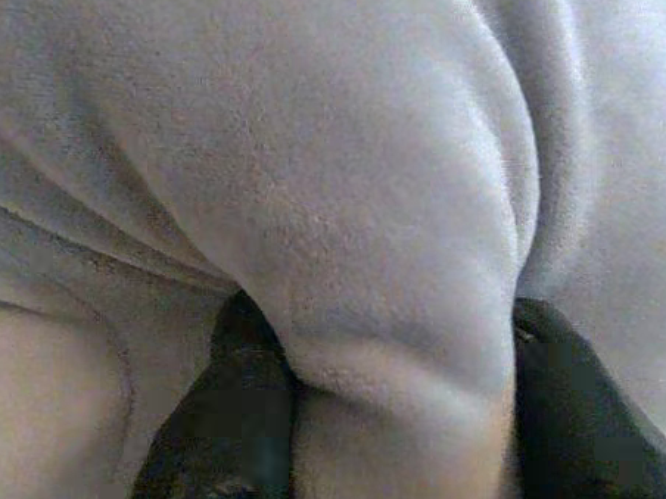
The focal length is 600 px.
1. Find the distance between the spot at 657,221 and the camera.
Depth: 93 millimetres.
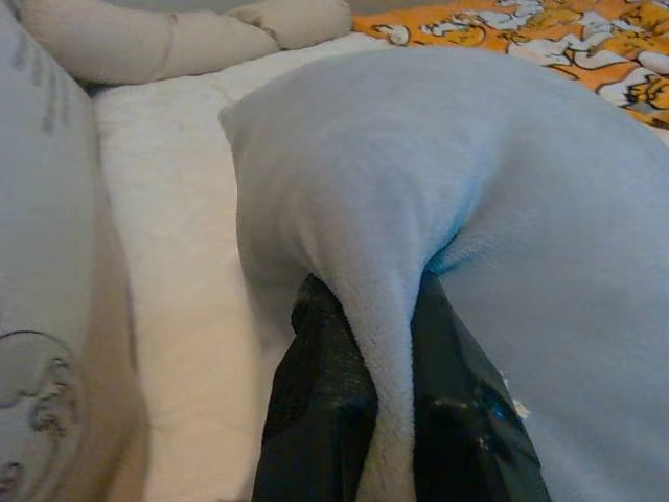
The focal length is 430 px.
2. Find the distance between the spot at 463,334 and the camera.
Depth: 66 millimetres.
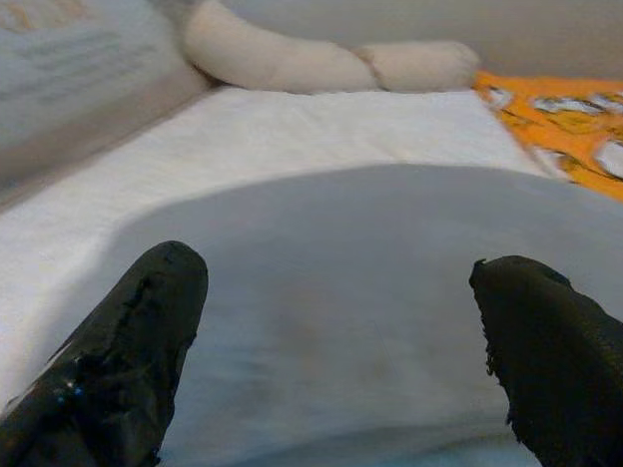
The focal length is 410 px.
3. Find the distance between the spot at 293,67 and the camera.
Depth: 1001 millimetres.
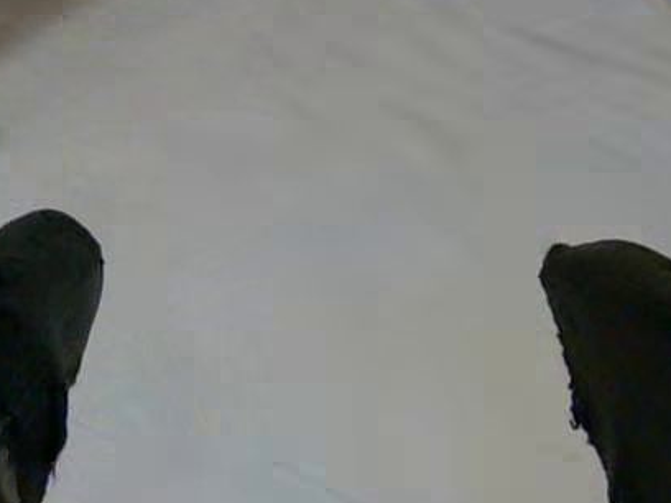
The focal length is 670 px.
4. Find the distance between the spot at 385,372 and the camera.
Depth: 327 millimetres.
